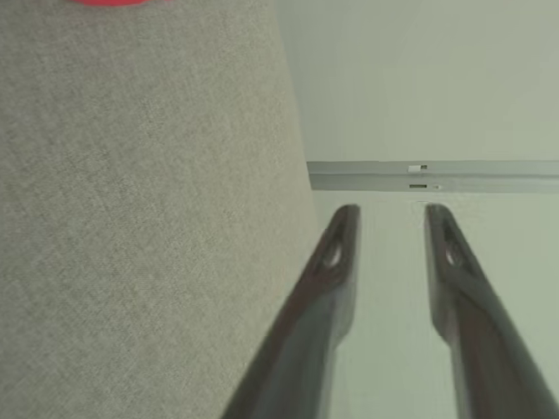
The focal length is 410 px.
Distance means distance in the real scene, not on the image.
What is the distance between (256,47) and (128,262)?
0.182 m

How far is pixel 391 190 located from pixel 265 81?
52.1cm

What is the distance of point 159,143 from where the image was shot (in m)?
0.210

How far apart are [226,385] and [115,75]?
0.193 meters

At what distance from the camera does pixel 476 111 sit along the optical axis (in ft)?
2.086

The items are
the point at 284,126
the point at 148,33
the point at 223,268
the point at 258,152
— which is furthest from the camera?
the point at 284,126

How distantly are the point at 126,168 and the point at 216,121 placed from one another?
0.250 ft

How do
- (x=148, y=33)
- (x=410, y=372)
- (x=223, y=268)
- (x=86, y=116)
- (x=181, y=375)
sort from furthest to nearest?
(x=410, y=372)
(x=223, y=268)
(x=181, y=375)
(x=148, y=33)
(x=86, y=116)

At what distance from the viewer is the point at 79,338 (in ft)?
0.580

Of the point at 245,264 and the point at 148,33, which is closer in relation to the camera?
the point at 148,33

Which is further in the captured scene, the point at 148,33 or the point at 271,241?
the point at 271,241

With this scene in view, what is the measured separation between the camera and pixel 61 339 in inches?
6.71

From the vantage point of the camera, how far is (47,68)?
15.7 cm

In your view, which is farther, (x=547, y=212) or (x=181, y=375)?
(x=547, y=212)

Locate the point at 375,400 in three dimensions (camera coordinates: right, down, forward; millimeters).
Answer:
(284, 572, 1200)

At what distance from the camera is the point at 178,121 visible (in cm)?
22.1

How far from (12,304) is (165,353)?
8.5 cm

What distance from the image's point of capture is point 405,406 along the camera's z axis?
1.139 m

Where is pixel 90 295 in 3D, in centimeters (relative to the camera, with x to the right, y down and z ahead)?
(-7.1, 3.3, 18.0)

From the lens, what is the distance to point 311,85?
0.719 m

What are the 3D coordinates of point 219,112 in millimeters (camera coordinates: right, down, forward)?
(-34, -58, 256)

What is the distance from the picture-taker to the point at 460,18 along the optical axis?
570 millimetres

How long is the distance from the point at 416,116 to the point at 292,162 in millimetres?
398
